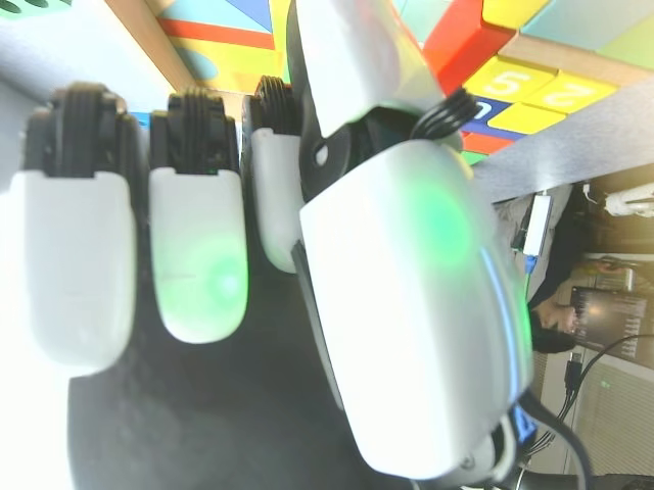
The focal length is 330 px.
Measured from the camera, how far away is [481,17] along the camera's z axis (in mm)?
115

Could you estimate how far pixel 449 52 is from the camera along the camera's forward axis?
0.141 m

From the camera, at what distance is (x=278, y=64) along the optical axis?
0.744 feet

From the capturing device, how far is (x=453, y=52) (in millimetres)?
138

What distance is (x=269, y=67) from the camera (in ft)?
0.764
